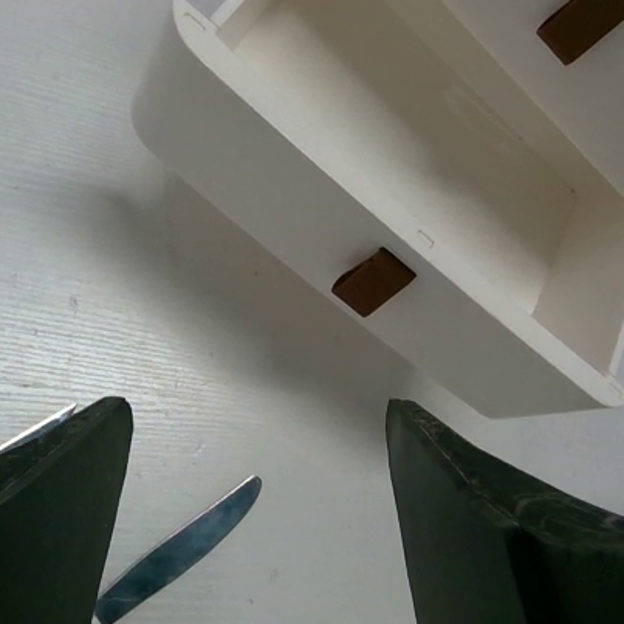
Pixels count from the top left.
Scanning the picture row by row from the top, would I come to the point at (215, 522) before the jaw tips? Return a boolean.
False.
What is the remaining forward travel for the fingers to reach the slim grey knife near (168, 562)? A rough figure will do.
~0.03 m.
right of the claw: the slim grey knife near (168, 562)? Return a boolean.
False
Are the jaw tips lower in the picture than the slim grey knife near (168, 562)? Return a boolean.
False.
